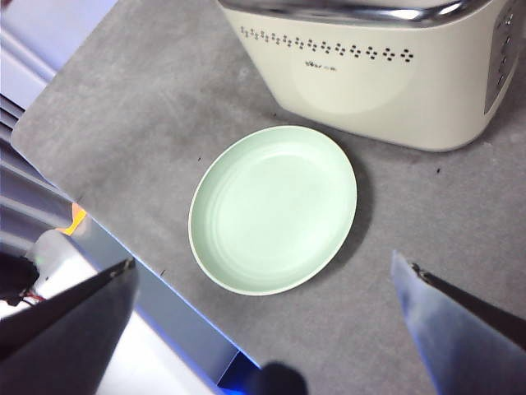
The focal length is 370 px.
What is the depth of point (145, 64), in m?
0.67
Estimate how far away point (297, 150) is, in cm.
44.0
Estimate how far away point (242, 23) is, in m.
0.34
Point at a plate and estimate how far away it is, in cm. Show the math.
Position in the image: (275, 210)
Edges: (213, 281), (331, 140)
Span in the image = √((331 − 213)² + (281 − 140)²) = 184 px
Real span ≈ 19.9 cm
Depth = focal length × real span / span in the image = 370 × 19.9 / 184 = 40.0 cm
